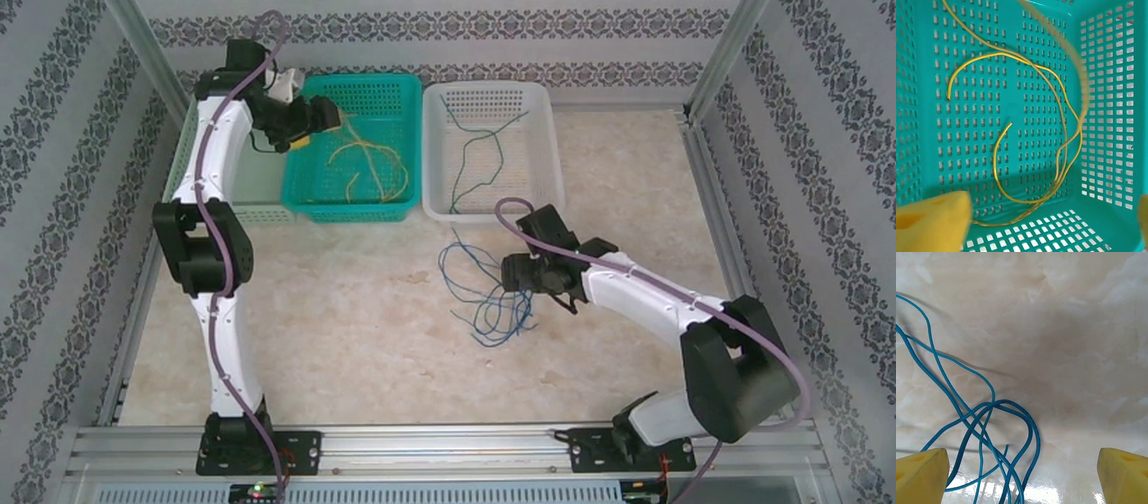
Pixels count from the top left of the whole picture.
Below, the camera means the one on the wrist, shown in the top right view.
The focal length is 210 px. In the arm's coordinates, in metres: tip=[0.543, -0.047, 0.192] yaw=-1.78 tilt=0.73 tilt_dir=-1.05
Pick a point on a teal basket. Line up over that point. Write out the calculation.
Teal basket: pixel (1114, 105)
Spot straight below the gripper: (971, 158)
Offset right in the picture ≈ 0.157 m
Offset up in the picture ≈ 0.065 m
Picture right, in the arm's axes = (cos(yaw), sin(yaw)) = (cos(-1.78), sin(-1.78)) = (-0.208, -0.978)
Picture up, in the arm's axes = (-sin(yaw), cos(yaw)) = (0.978, -0.208)
Move = offset right × picture right + offset up × picture up = 0.157 × (-0.208, -0.978) + 0.065 × (0.978, -0.208) = (0.031, -0.167) m
New position = tip + move = (0.543, -0.047) + (0.031, -0.167) = (0.574, -0.214) m
Distance to move = √(0.031² + (-0.167)²) = 0.170 m
Lined up to begin with (within 0.02 m)? 0.170 ≥ 0.02, so no
